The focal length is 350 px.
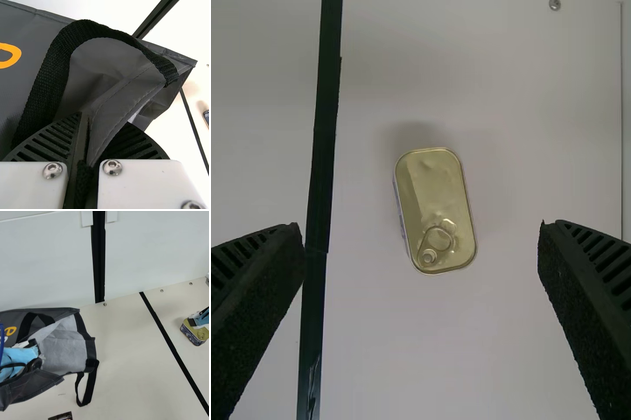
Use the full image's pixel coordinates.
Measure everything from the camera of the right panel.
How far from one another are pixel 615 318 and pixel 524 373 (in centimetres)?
29.9

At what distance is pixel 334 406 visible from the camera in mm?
296

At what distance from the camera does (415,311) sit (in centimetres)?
31.3

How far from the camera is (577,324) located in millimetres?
82

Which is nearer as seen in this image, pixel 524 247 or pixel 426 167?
pixel 426 167

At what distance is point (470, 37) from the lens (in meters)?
0.341

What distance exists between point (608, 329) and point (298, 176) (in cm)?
28.4

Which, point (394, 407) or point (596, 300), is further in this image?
point (394, 407)

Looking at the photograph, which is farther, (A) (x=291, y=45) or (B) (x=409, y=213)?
(A) (x=291, y=45)

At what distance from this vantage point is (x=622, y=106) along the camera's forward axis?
36.7 centimetres

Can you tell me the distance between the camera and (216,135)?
0.297 metres

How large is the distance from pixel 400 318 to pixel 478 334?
7.6cm

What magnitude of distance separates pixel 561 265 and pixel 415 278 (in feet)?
0.761

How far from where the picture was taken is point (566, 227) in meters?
0.106

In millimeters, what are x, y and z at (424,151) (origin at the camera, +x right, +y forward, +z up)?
(3, 276, 47)

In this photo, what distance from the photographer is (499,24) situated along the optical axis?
34.7cm

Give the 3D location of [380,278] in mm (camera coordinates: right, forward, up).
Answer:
(-36, 310, -61)
